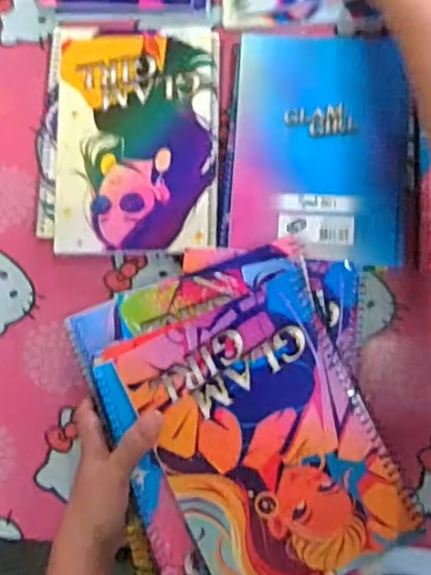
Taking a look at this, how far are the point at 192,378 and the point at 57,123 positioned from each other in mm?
273

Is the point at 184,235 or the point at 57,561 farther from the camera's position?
the point at 184,235

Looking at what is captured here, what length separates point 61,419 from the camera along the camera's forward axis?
0.55m

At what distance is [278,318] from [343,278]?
3.53 inches

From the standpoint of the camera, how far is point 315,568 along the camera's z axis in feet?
1.40

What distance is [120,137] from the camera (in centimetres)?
54.5

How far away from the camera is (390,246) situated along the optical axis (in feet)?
1.69

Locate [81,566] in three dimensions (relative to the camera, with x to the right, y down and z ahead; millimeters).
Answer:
(-89, 186, 422)

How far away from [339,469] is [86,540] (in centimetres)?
17.9

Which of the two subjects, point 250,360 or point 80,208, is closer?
point 250,360

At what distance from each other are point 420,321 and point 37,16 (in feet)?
1.48

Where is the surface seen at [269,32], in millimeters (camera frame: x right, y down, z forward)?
(49, -230, 538)

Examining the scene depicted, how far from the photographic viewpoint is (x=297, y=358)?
43.6 cm

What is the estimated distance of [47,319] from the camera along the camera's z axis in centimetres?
55.8

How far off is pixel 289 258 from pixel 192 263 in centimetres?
8.7

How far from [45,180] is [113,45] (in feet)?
0.46

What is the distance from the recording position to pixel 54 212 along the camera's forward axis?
550 mm

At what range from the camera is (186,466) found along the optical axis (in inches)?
17.34

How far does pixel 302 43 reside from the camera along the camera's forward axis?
527 mm

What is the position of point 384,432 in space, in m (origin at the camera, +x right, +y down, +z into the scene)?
(0.141, 0.120, 0.517)

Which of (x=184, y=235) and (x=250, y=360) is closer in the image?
(x=250, y=360)
